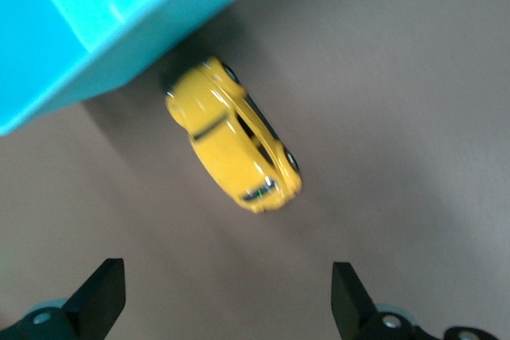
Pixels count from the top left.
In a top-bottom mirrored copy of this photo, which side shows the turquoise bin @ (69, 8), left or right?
left
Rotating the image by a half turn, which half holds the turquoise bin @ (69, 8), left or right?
right
